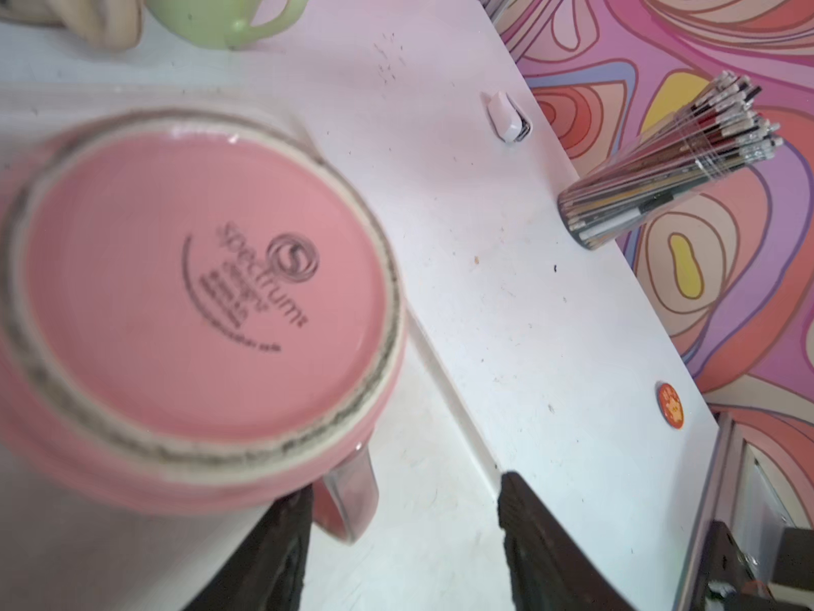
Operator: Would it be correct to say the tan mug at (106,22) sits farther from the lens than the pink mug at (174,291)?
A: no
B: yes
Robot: B: yes
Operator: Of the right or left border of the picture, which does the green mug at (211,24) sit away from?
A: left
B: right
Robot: B: right
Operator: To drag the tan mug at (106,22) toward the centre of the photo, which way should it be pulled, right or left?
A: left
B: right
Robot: B: right
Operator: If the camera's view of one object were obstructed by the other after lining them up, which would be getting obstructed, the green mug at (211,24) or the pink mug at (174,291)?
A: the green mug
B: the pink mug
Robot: A: the green mug
